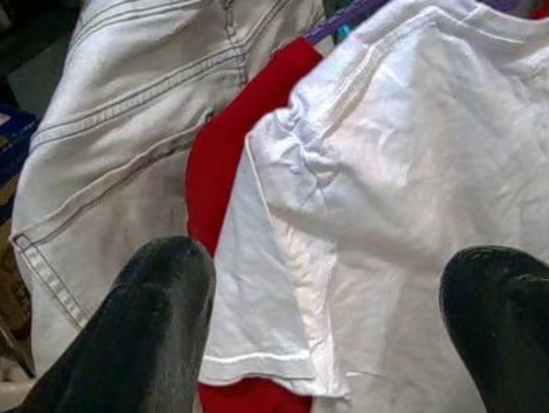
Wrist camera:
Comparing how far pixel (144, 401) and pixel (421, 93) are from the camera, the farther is pixel (421, 93).
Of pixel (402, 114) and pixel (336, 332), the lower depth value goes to pixel (402, 114).
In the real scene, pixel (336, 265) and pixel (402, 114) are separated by 9.8 cm, point to point.
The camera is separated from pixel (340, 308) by 35.5 cm.
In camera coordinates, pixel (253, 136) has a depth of 28.1 cm.
